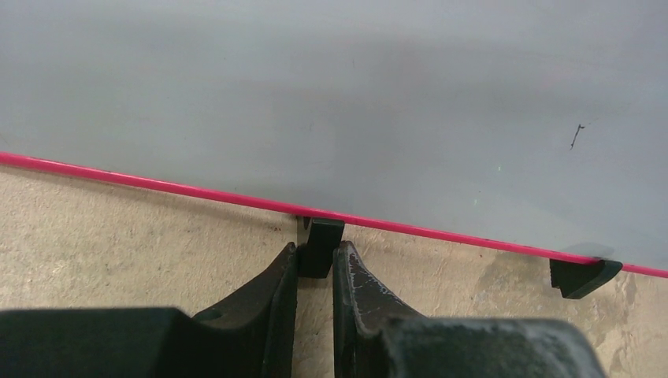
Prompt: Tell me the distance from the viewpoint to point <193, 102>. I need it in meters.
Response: 0.133 meters.

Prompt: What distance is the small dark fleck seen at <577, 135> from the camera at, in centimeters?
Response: 14.7 centimeters.

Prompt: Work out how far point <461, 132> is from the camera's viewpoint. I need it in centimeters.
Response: 14.3 centimeters.

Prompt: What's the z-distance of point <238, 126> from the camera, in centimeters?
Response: 13.7 centimeters.

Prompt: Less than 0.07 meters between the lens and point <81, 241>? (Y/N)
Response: N.

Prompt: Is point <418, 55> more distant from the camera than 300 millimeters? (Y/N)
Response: N.

